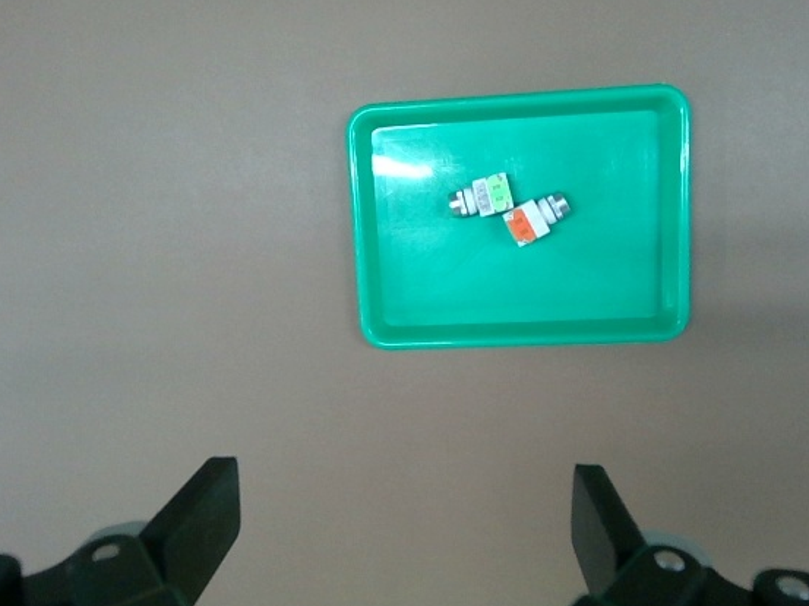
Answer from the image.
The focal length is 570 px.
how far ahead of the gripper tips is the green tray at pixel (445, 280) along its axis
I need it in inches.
About 17.6in along the axis.

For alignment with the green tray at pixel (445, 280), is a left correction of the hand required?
no

